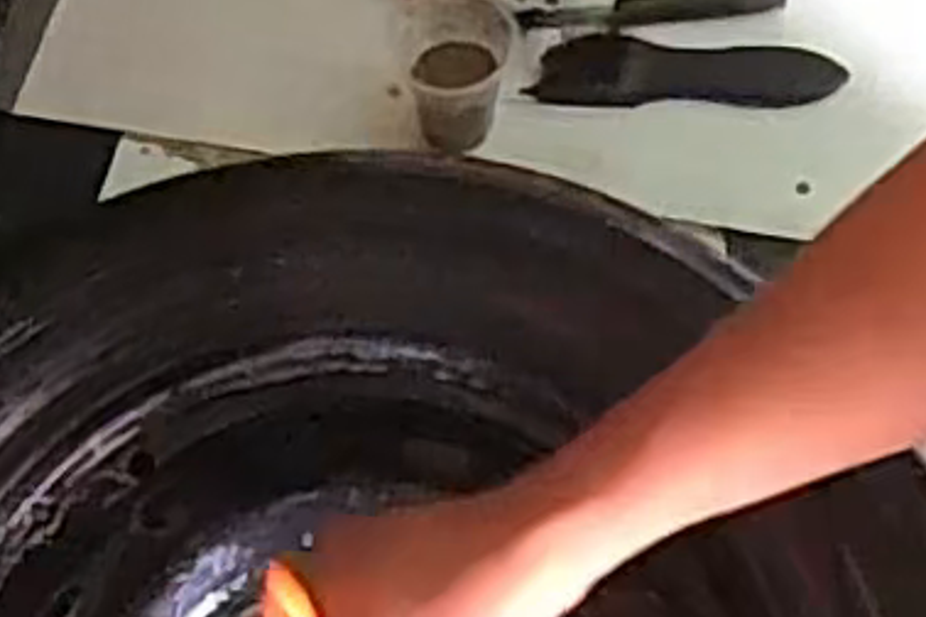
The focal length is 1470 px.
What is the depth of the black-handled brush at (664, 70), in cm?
88.2
